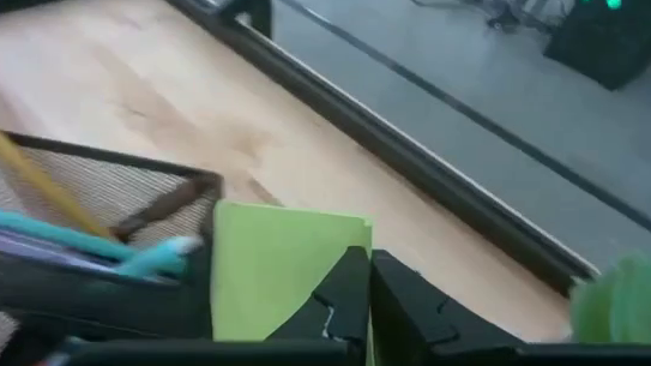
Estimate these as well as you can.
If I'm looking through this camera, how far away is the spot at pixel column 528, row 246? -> 279 millimetres.
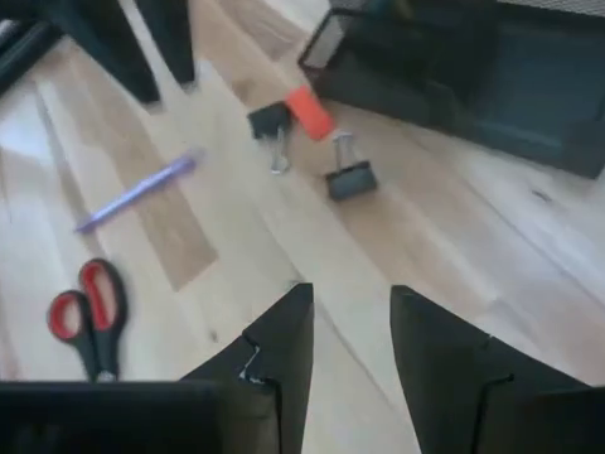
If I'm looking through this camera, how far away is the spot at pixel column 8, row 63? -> 511 millimetres.
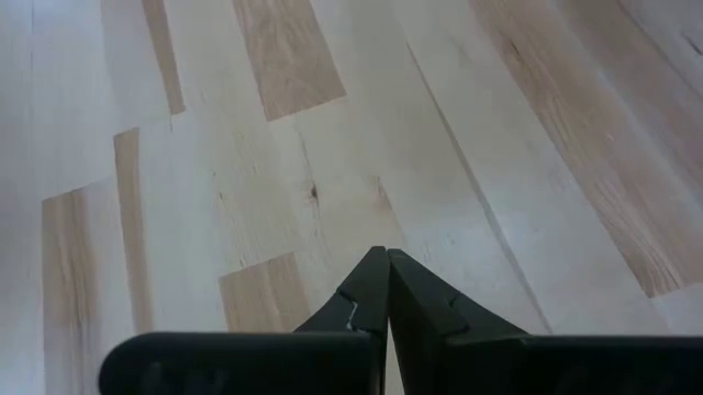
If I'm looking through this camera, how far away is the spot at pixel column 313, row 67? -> 205 millimetres.
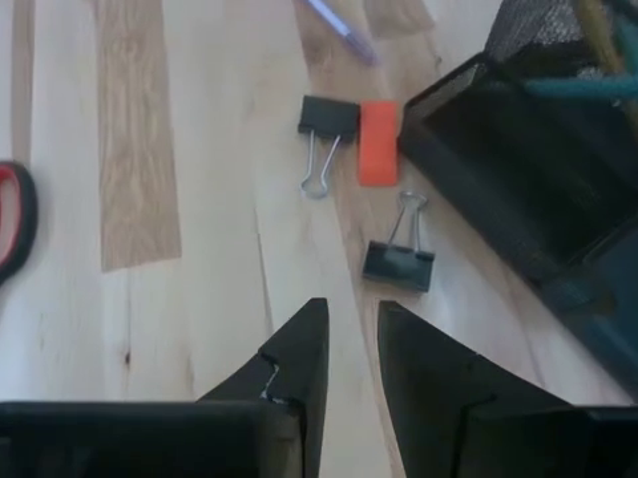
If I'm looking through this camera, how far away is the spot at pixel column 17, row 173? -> 246 millimetres.
